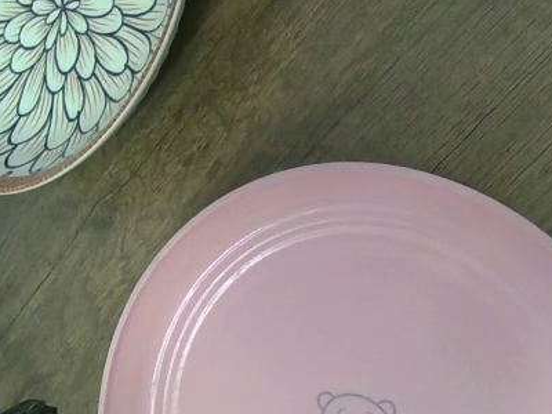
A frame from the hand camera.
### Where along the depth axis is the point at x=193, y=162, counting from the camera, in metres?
Depth: 0.257 m.

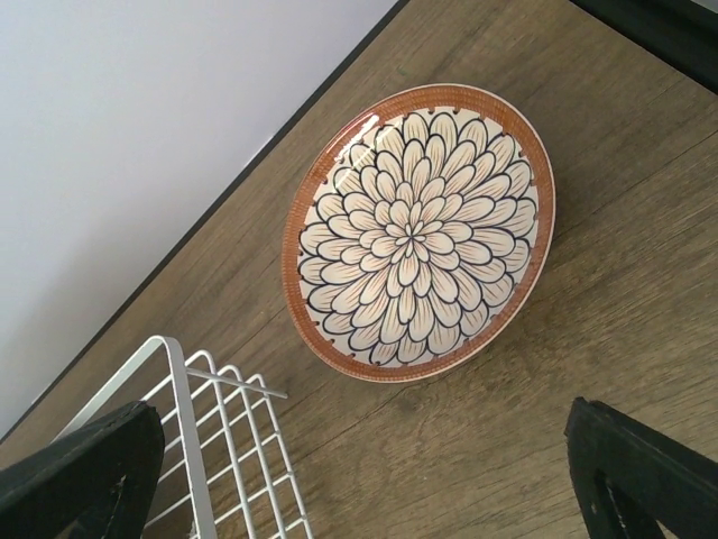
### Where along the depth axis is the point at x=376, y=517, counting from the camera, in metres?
Depth: 0.287 m.

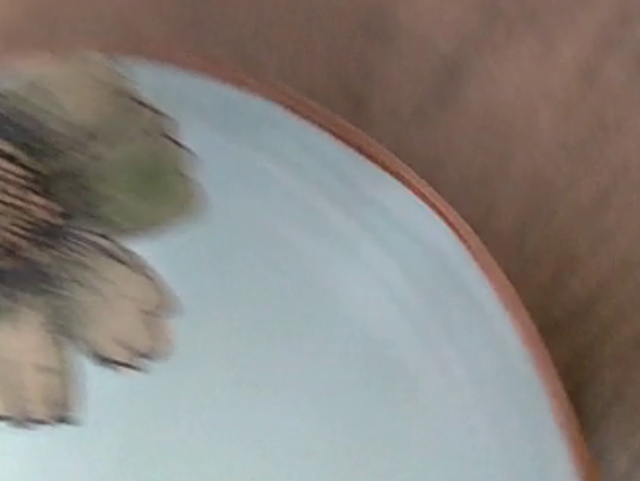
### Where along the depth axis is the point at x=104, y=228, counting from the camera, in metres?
Depth: 0.164 m.

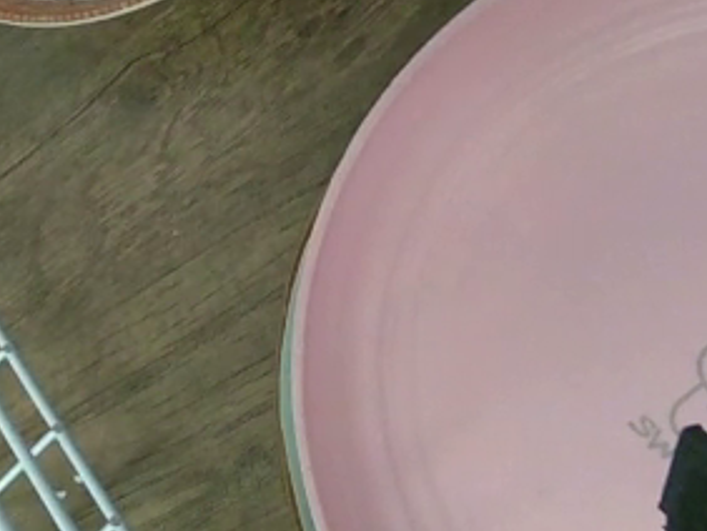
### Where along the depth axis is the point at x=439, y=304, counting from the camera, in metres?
Depth: 0.244 m.

